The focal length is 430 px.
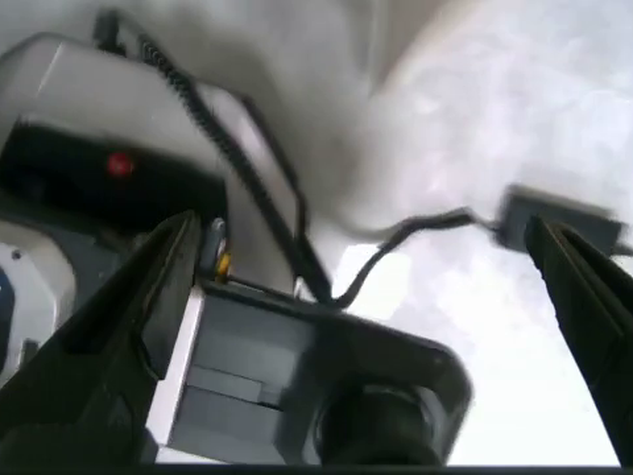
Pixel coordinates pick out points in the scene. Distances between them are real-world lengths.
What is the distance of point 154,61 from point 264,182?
0.585ft

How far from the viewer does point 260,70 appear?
71.3 centimetres

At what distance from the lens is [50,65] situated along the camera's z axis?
1.606 feet

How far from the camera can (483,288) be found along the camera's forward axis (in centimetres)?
79.6

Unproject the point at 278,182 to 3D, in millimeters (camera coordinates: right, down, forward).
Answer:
(-45, -65, 513)

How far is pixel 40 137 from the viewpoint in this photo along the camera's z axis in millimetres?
509

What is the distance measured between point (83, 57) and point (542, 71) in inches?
26.30

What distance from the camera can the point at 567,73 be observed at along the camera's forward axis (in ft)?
2.258

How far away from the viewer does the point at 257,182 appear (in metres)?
0.505

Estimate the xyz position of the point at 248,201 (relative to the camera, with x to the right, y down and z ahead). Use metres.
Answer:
(-0.081, -0.043, 0.516)

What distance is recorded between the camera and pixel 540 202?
72.9 centimetres

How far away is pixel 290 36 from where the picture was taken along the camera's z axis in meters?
0.698

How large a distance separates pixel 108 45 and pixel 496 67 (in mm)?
572

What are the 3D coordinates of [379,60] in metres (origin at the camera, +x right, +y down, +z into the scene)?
(0.103, -0.291, 0.700)

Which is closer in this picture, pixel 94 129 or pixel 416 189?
pixel 94 129

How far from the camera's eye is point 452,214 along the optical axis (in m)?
0.761

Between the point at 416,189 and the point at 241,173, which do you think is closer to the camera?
the point at 241,173

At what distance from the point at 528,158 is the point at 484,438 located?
1.922ft

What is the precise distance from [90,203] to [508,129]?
64.3 centimetres

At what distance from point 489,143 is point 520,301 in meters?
0.305
